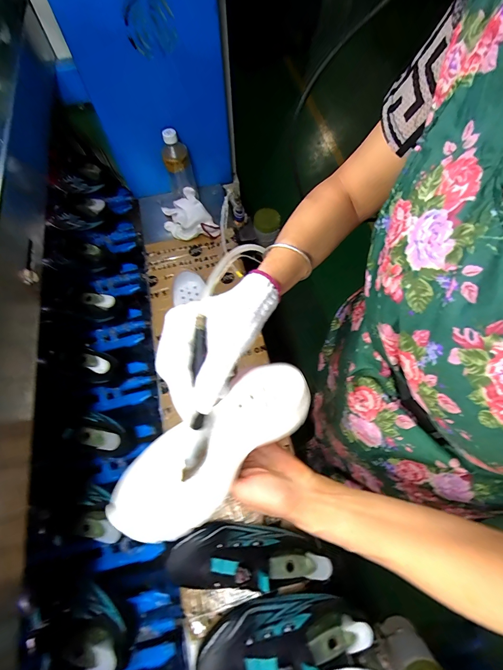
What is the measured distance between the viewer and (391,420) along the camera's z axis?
0.339m

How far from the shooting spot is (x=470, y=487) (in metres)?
0.328

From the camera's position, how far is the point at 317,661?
38.4 cm

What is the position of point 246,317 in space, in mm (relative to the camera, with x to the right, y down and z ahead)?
(-5, -17, 290)

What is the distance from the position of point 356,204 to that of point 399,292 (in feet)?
0.602

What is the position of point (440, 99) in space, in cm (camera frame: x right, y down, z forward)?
(12.6, -15.8, 20.6)

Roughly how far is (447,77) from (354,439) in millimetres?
351

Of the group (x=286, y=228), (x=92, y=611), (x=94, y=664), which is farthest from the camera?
(x=92, y=611)

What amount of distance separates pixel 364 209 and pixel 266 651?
22.74 inches

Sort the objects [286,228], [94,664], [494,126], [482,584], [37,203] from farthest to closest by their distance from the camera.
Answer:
[37,203] > [94,664] > [286,228] > [482,584] > [494,126]

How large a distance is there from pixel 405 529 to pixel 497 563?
0.067 m

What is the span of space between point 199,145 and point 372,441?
776mm

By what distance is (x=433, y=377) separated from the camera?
0.733ft

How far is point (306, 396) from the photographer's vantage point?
13.66 inches

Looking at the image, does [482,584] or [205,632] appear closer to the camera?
[482,584]

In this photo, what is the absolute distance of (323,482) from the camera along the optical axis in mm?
323

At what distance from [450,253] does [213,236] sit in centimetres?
64.8

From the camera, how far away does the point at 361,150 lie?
334mm

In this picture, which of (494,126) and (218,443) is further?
(218,443)

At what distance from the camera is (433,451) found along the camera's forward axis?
0.311 m

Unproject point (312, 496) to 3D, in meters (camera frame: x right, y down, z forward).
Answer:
(0.061, 0.161, 0.307)

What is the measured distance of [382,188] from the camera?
0.342 metres
